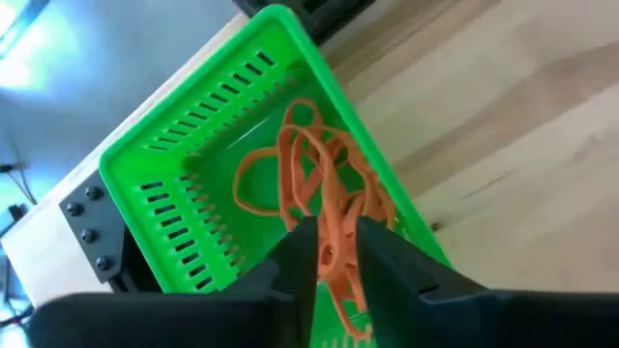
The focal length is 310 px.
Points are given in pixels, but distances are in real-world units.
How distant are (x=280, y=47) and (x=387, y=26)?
0.200ft

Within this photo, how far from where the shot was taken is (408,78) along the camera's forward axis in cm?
15.4

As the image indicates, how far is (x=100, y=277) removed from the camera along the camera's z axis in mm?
197

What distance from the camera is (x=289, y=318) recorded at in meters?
0.045

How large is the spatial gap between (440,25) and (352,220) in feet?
0.335

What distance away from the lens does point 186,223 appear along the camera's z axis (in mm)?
163

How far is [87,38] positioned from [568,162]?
1.716 meters

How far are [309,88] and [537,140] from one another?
11.0cm

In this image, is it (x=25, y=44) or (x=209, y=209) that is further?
(x=25, y=44)

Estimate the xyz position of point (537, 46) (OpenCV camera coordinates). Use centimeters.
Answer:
(10.0, -5.8, 13.7)

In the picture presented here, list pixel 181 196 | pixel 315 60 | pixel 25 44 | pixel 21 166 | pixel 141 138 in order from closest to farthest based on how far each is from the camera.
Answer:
pixel 315 60 → pixel 141 138 → pixel 181 196 → pixel 25 44 → pixel 21 166

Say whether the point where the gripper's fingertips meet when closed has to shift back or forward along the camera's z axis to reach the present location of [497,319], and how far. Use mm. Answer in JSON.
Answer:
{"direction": "back", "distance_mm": 72}

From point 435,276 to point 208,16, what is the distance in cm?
130.6

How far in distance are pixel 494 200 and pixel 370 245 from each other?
9.6 cm

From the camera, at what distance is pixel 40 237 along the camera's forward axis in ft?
0.803

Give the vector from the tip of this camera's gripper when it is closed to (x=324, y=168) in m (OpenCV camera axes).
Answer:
(-0.004, -0.023, 0.044)

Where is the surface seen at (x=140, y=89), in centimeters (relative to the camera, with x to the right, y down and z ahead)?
(-69.8, -35.7, 127.2)

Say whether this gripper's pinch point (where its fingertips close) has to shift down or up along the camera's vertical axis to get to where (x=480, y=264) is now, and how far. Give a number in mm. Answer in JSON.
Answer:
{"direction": "down", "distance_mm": 24}

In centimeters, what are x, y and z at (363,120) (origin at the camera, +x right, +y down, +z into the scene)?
(2.7, -2.9, 16.2)

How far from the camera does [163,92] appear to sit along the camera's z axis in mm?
195

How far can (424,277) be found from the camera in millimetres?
64

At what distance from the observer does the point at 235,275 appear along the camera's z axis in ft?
0.566

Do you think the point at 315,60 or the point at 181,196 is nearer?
the point at 315,60

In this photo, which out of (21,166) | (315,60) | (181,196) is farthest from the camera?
(21,166)

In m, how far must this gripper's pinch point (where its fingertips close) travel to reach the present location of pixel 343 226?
0.043

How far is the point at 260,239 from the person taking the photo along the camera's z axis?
0.594 ft

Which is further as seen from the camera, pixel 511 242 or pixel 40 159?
pixel 40 159
